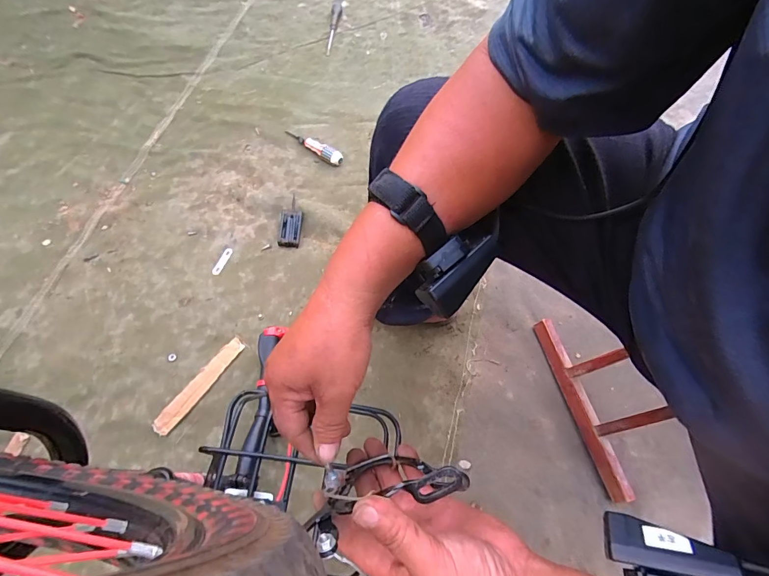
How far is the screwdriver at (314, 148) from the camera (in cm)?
97.7
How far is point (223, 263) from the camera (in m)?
0.84
